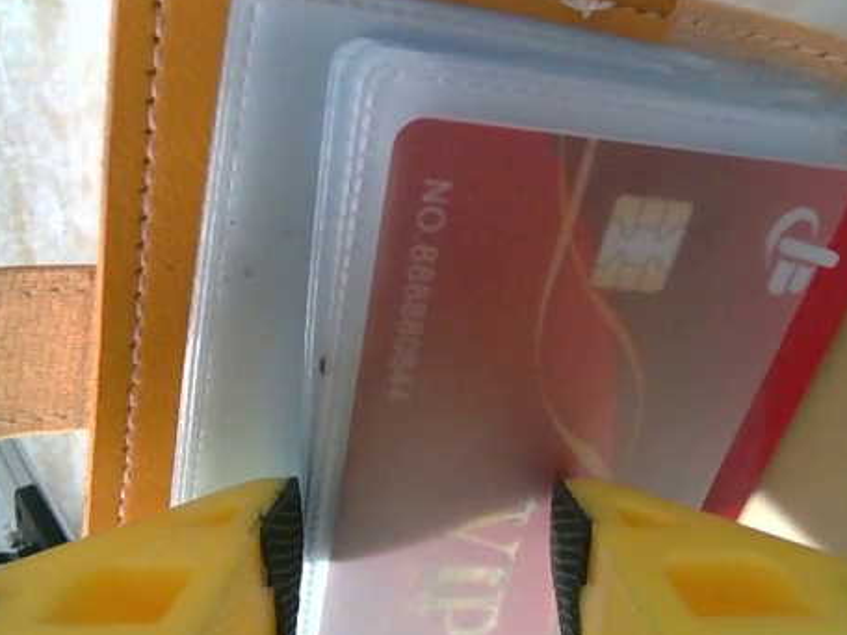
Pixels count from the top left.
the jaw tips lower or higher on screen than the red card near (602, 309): lower
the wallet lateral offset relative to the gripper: left: 0.026 m
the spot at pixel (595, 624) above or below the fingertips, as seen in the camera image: below
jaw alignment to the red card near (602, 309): right: 0.019 m, up: 0.031 m
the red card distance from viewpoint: 0.080 m
